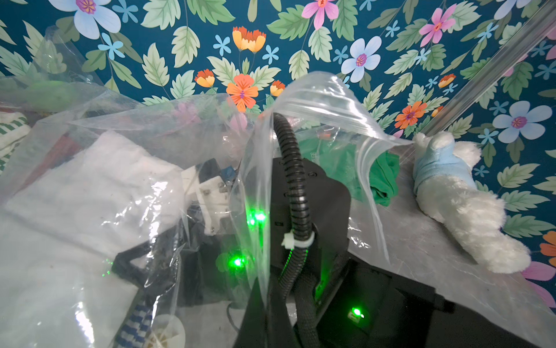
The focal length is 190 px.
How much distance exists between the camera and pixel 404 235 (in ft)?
1.285

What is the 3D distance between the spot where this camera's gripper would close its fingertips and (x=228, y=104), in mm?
382

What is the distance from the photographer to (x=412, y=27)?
0.392 meters

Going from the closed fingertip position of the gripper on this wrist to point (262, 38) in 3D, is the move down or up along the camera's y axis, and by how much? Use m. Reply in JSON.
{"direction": "up", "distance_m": 0.288}

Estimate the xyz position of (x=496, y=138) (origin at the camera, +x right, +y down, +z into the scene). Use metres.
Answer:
(0.591, -0.087, 0.505)

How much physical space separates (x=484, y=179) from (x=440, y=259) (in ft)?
1.054

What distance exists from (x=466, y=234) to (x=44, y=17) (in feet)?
2.595

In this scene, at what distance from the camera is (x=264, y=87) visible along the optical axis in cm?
43.0

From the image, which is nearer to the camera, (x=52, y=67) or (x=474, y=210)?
(x=474, y=210)

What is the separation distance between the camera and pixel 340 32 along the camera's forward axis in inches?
14.76

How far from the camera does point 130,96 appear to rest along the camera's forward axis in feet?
1.294

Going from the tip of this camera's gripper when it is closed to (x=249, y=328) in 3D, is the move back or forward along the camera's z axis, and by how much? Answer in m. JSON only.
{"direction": "back", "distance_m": 0.031}

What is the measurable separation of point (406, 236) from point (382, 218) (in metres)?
0.055

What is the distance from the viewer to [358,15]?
0.361m

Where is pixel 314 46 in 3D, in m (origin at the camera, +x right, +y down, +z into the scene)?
(0.085, -0.239, 0.385)

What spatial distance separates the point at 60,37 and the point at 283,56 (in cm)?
37.2

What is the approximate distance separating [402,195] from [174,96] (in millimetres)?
559

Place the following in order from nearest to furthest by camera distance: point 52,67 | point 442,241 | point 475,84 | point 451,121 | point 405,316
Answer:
point 405,316, point 52,67, point 442,241, point 475,84, point 451,121

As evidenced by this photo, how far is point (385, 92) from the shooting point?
49.0 centimetres

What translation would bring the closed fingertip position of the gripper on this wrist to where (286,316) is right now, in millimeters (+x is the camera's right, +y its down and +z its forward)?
(5, -3, -27)

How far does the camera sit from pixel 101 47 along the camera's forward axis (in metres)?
0.330

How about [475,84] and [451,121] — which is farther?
[451,121]

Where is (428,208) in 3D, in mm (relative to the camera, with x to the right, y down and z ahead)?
(337, 69, 414)

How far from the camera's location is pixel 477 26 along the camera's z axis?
0.417m

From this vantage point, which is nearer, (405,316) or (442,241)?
(405,316)

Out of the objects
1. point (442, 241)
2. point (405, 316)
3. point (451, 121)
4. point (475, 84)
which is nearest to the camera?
point (405, 316)

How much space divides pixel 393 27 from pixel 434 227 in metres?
0.404
